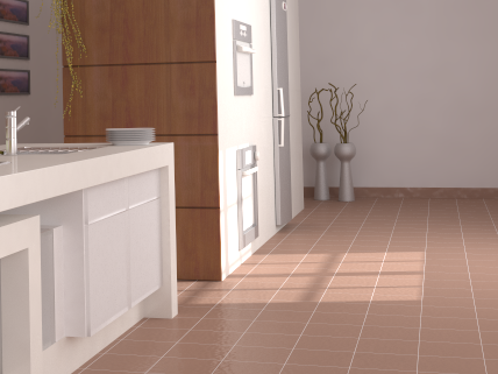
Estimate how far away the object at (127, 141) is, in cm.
472.8
